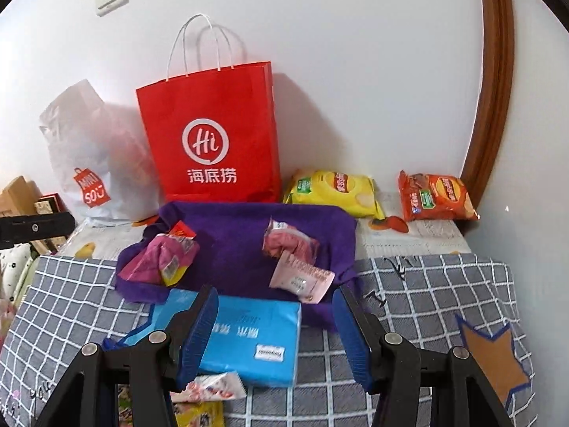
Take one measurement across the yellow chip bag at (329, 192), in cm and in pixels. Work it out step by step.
True span ≈ 16.4 cm
Edges: (290, 187), (375, 198)
Apparent span = √((375 - 290)² + (198 - 187)²) = 86 px
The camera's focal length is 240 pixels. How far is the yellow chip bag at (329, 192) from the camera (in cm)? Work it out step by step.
Depth = focal length × true span / apparent span = 240 × 16.4 / 86 = 45.8 cm
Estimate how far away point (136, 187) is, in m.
0.426
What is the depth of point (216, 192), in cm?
43.5
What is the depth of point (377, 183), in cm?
51.2
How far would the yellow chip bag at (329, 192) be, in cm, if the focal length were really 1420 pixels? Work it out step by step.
Depth = focal length × true span / apparent span = 1420 × 16.4 / 86 = 270.8 cm
